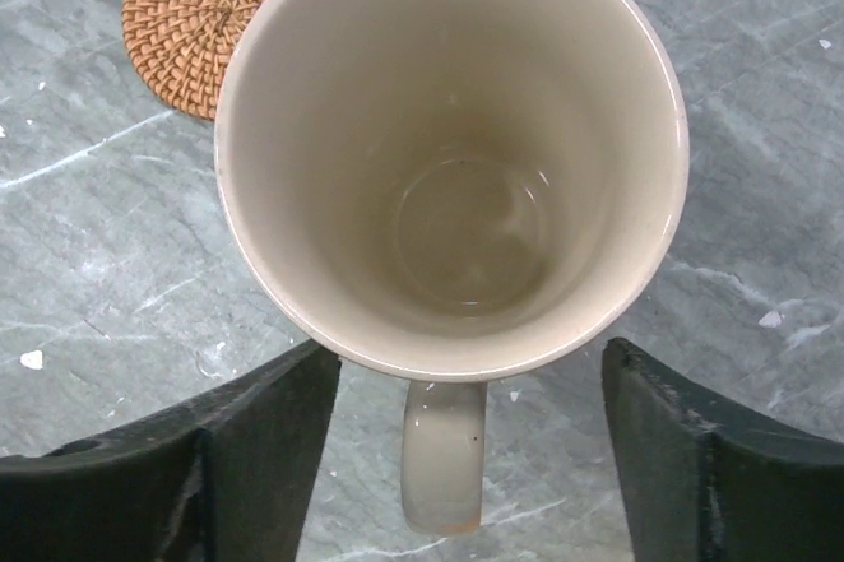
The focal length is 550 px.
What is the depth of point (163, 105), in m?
0.253
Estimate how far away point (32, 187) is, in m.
0.250
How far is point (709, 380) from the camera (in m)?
0.251
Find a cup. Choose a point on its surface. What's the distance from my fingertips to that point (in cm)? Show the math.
Where the fingertips would meet: pixel (469, 351), depth ~ 14.9 cm
Cup: pixel (451, 125), depth ~ 20.1 cm
Ahead = object depth - fingertip depth = 20.1 - 14.9 = 5.2 cm
Right of the fingertips ~ -0.8 cm
Down from the fingertips ~ -7.5 cm
Distance = sqrt(ahead**2 + right**2 + down**2) = sqrt(5.2**2 + (-0.8)**2 + (-7.5)**2) = 9.2 cm
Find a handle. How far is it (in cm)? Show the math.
Location: (445, 405)
Opposite edges: (402, 456), (482, 460)
Size in the image = sqrt((482 - 402)**2 + (460 - 456)**2) = 80 px
True size ~ 1.8 cm
Depth = focal length * true size / size in the image = 550 * 1.8 / 80 = 12.4 cm
